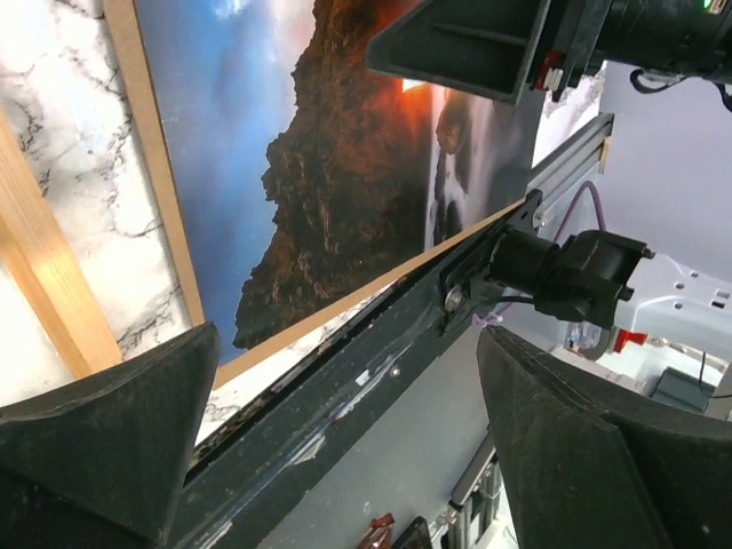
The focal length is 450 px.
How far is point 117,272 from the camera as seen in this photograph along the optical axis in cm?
21.0

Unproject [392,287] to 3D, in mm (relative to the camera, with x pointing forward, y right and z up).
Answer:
(396, 21, -7)

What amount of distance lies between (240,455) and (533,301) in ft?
1.04

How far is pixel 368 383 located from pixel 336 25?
29.4 cm

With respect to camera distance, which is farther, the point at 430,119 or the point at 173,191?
the point at 430,119

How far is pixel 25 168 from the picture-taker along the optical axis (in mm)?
155

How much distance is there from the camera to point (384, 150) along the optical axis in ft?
1.02

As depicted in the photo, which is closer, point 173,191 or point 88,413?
point 88,413

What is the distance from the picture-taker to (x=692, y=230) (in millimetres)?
640

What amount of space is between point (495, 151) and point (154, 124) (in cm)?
32.1

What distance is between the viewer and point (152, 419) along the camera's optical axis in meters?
0.10

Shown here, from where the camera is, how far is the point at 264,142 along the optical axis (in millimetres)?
240

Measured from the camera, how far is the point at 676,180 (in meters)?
0.62

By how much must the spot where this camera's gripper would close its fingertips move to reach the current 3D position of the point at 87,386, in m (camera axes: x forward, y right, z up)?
(-0.057, -0.052, -0.003)

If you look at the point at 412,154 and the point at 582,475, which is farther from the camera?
the point at 412,154

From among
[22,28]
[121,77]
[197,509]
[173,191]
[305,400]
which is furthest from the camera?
[305,400]

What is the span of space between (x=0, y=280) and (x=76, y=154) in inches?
2.31

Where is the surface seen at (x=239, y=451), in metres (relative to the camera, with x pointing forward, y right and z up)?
(0.324, -0.094, -0.125)

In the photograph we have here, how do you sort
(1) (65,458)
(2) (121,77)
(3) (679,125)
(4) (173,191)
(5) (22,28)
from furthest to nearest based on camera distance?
(3) (679,125), (4) (173,191), (2) (121,77), (5) (22,28), (1) (65,458)

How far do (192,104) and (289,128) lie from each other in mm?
57

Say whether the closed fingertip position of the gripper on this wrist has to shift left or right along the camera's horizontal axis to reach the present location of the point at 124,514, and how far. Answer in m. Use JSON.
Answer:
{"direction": "left", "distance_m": 0.043}

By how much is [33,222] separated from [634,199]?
742mm

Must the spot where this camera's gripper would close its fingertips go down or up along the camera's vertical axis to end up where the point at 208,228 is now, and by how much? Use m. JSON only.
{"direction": "up", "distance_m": 0.046}

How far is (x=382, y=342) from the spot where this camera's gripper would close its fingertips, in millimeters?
268

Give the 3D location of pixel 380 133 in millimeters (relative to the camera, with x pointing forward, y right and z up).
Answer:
(302, 8, 99)

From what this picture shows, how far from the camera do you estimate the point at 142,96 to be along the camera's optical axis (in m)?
0.19

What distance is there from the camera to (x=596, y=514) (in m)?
0.07
